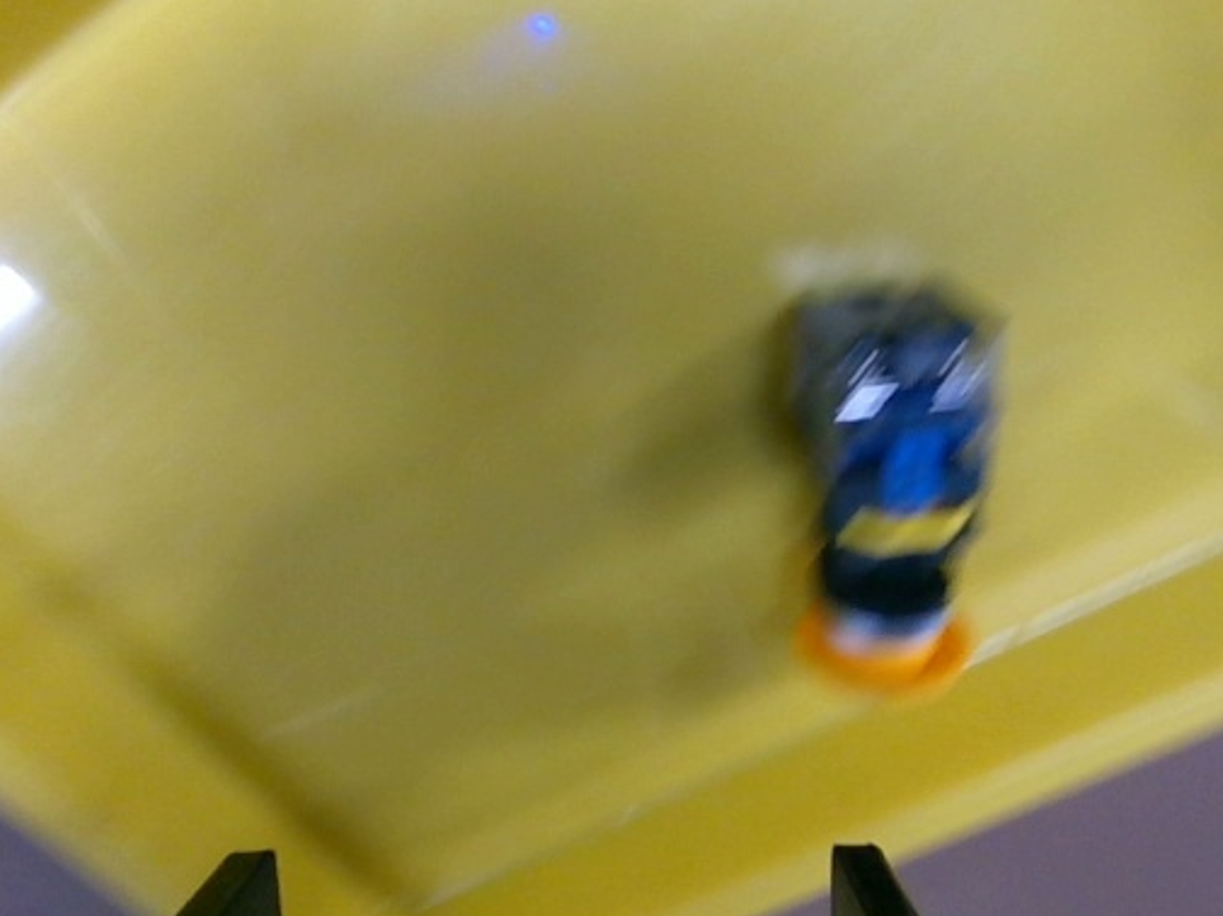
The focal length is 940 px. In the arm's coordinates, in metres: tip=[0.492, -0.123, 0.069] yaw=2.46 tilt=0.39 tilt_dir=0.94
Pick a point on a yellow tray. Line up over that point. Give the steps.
Yellow tray: at (325, 493)
Where the gripper would land: (563, 624)
Offset right in the picture ≈ -0.052 m
Offset up in the picture ≈ 0.037 m
Picture right, in the arm's axes = (cos(yaw), sin(yaw)) = (cos(2.46), sin(2.46)) = (-0.777, 0.630)
Picture up, in the arm's axes = (-sin(yaw), cos(yaw)) = (-0.630, -0.777)
Move = offset right · picture right + offset up · picture up = -0.052 · (-0.777, 0.630) + 0.037 · (-0.630, -0.777) = (0.017, -0.062) m
New position = tip + move = (0.492, -0.123) + (0.017, -0.062) = (0.509, -0.185) m
Length of the move = √(0.017² + (-0.062)²) = 0.064 m
Lined up before moving (within 0.02 m)? 0.064 ≥ 0.02, so no
